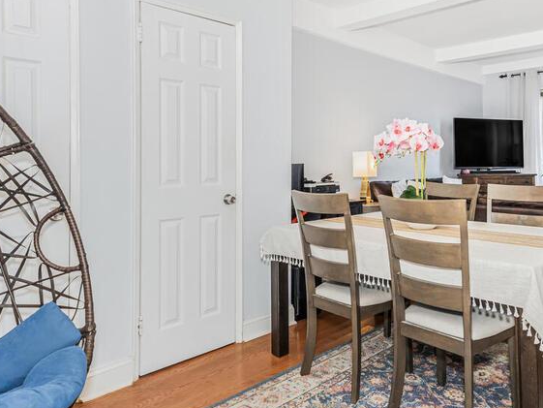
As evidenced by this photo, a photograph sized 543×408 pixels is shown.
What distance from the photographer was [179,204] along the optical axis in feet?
8.90

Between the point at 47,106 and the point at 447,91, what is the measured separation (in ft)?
20.5

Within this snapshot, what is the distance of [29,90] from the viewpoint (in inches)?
86.6

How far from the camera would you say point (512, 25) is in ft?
17.9

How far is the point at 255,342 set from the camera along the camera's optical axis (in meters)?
3.06

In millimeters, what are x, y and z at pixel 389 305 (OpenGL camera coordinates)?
(584, -491, -2291)

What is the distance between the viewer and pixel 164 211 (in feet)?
8.71

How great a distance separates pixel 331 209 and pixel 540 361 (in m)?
1.02

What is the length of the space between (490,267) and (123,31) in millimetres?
2061

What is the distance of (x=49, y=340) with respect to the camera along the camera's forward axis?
1721 mm

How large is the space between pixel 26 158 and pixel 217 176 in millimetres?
993

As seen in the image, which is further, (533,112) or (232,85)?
(533,112)

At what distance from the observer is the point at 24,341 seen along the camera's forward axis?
5.65 ft

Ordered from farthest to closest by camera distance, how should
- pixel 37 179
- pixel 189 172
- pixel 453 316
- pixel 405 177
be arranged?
1. pixel 405 177
2. pixel 189 172
3. pixel 37 179
4. pixel 453 316

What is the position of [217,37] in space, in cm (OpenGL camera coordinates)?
(-31, 100, -279)

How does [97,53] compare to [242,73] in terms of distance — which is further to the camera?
[242,73]

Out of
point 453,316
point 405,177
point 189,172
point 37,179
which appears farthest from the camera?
point 405,177

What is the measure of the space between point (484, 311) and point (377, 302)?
0.55m

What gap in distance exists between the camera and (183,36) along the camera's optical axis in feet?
8.69

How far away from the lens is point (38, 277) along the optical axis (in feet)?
7.46

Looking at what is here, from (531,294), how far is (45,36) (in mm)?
2291

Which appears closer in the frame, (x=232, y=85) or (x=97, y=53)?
(x=97, y=53)

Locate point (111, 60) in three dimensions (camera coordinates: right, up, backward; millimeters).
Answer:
(-785, 723, -2413)
